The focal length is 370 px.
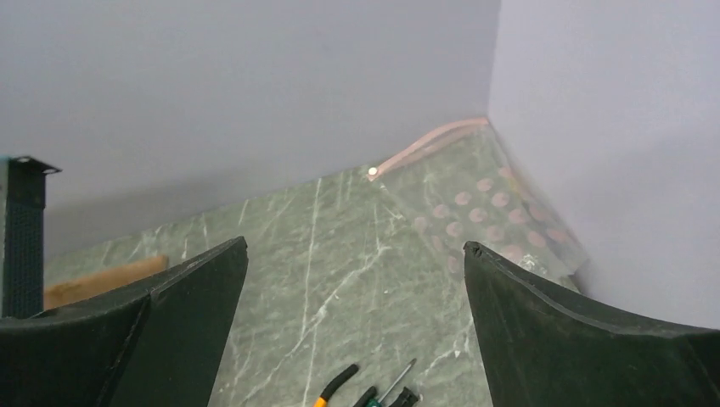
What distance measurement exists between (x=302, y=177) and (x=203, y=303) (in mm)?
625

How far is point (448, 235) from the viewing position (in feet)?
2.00

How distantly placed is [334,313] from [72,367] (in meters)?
0.52

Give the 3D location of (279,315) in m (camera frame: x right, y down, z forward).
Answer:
(-0.136, 0.177, 0.573)

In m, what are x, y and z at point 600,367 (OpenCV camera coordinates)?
(0.039, 0.028, 0.061)

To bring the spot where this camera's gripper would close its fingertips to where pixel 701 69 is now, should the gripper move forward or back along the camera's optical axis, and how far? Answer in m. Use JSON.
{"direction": "forward", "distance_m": 0.131}

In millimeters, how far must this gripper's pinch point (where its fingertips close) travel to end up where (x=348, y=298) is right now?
443

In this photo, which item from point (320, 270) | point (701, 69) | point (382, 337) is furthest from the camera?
point (320, 270)

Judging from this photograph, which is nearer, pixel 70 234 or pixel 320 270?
pixel 320 270

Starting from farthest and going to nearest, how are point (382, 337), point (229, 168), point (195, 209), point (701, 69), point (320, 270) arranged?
1. point (195, 209)
2. point (229, 168)
3. point (320, 270)
4. point (382, 337)
5. point (701, 69)

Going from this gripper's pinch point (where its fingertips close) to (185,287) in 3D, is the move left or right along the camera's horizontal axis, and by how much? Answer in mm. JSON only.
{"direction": "left", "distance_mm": 44}

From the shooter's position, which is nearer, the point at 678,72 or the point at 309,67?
the point at 678,72

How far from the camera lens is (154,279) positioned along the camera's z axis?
10.0cm

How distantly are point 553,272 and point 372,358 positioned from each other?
11.61 inches

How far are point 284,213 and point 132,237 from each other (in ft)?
1.01

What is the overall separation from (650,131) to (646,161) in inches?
1.26

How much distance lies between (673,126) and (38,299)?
61.4cm

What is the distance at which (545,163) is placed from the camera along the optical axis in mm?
549

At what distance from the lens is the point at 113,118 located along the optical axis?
20.98 inches

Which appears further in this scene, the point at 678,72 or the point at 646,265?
the point at 646,265

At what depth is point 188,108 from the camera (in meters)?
0.55

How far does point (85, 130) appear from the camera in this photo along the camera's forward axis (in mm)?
536

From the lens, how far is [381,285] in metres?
0.58

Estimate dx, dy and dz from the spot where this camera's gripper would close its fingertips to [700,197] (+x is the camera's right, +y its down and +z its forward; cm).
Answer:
(29.3, -2.2, 16.4)

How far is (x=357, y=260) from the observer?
1.999ft

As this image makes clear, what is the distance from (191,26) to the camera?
46.2cm

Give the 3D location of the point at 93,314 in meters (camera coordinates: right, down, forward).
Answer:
(-0.053, 0.022, 0.071)
